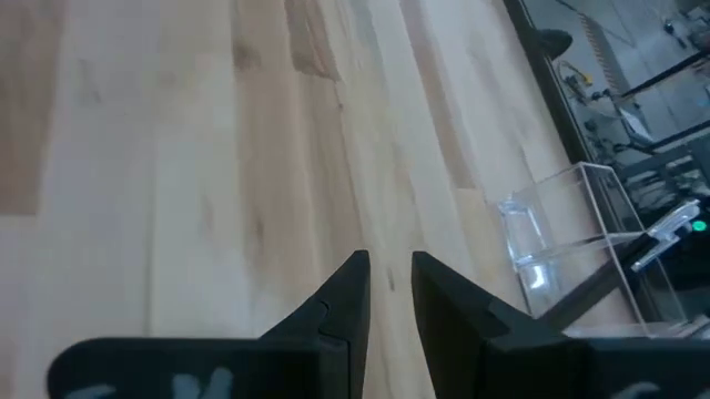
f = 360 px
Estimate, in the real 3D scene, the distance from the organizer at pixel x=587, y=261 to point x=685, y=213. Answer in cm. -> Approx. 7.0 cm
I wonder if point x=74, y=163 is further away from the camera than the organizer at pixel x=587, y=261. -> No
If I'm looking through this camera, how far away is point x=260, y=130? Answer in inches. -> Approx. 8.9 in
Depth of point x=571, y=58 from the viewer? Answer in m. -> Approx. 2.996 m
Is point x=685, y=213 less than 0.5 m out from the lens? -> Yes
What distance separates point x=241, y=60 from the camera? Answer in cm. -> Approx. 23.9 cm
